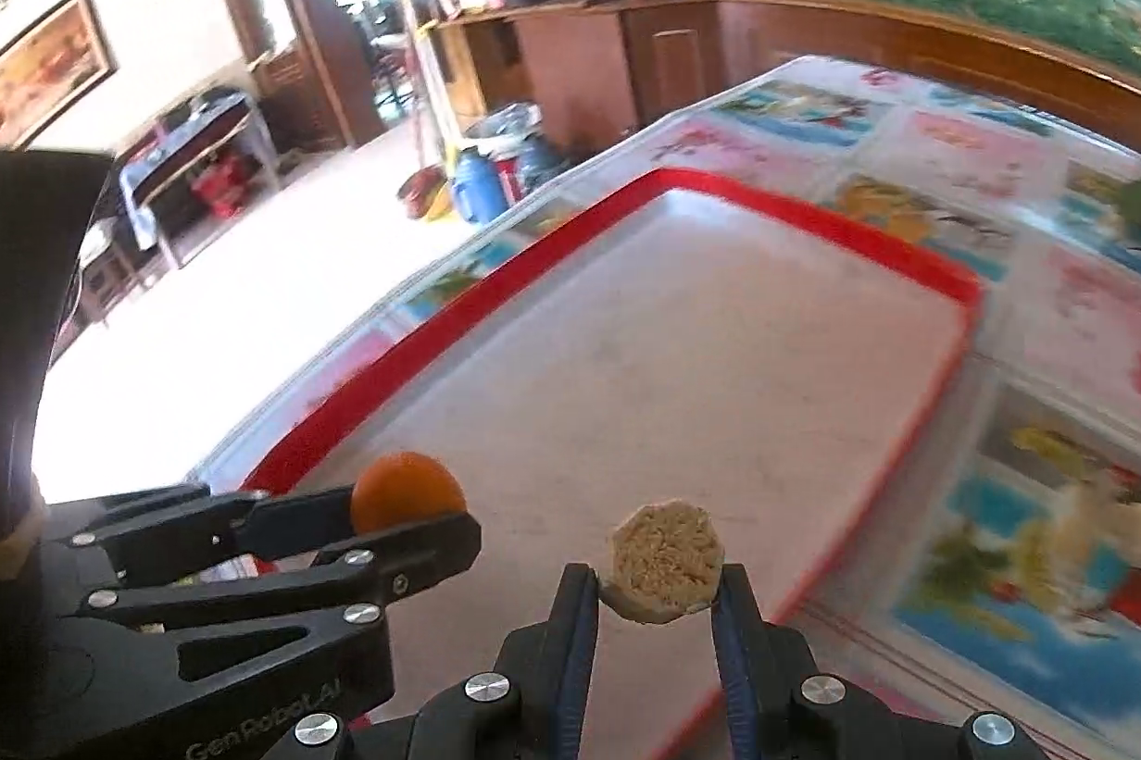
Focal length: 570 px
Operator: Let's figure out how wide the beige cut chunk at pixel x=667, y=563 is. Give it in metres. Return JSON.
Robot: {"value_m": 0.024}
